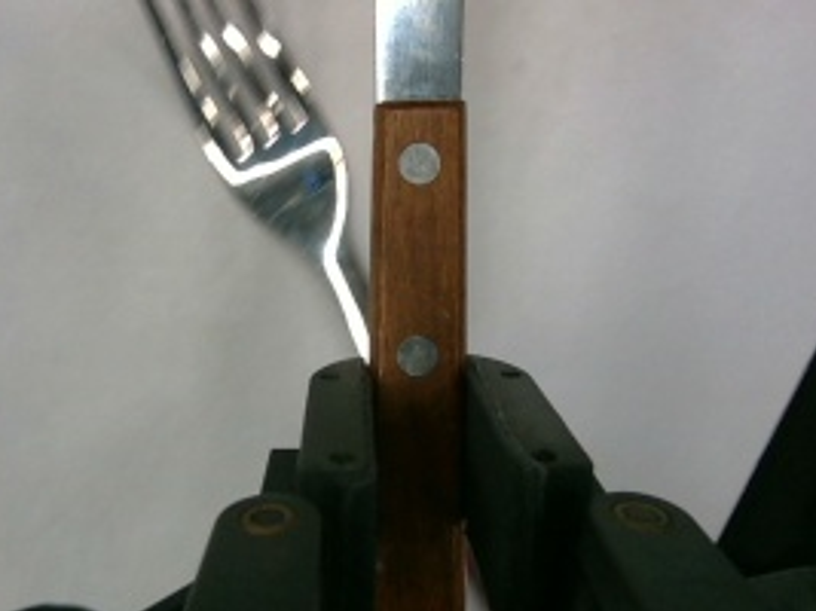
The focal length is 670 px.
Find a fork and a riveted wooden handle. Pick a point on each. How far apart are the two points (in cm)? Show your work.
Fork: pixel (273, 148), depth ≈ 14.2 cm
Riveted wooden handle: pixel (417, 255), depth ≈ 8.5 cm
Gap in the image plane ≈ 4.2 cm
Depth gap = 14.2 − 8.5 = 5.7 cm
Total distance = √(gap in the image plane² + depth gap²) = √(4.2² + 5.7²) = 7.1 cm
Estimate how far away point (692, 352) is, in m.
0.147
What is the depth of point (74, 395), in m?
0.141
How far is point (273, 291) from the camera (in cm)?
14.2
